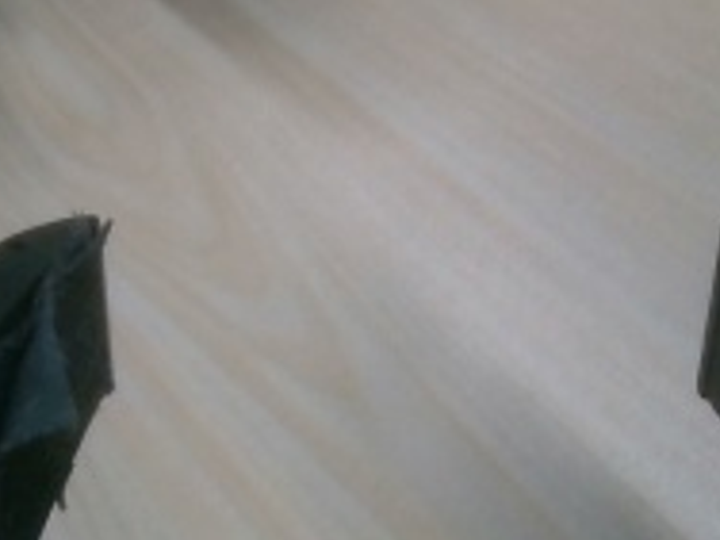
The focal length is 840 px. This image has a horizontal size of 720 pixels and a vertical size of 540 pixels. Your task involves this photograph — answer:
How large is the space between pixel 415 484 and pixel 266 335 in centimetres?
4.3

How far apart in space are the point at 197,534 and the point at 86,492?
0.025 m

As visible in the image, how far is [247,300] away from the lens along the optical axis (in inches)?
6.82

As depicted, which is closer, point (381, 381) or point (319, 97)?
point (381, 381)

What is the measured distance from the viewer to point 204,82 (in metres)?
0.209

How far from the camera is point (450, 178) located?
0.178 meters

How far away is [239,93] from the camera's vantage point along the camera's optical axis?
0.204 meters

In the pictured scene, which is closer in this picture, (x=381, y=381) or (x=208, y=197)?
(x=381, y=381)

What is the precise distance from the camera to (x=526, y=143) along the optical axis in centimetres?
17.8

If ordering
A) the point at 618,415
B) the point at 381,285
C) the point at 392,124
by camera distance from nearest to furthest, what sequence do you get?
1. the point at 618,415
2. the point at 381,285
3. the point at 392,124

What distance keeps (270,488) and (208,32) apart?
12.5 cm

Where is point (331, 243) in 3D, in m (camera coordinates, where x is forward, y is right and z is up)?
(0.176, -0.006, 0.006)

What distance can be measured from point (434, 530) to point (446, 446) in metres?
0.014

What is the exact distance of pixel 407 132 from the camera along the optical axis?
187 millimetres

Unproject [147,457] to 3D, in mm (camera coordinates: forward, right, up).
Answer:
(160, -41, -36)

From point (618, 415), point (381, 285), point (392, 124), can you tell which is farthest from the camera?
point (392, 124)

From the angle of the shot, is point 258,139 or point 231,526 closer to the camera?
point 231,526

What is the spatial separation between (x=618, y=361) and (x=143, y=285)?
0.323 feet

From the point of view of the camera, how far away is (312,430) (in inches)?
6.14

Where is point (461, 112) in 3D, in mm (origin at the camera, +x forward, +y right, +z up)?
(187, 23, 36)

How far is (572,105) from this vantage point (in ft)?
0.593

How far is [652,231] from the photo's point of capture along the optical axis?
16.2cm

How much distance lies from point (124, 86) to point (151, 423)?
96mm
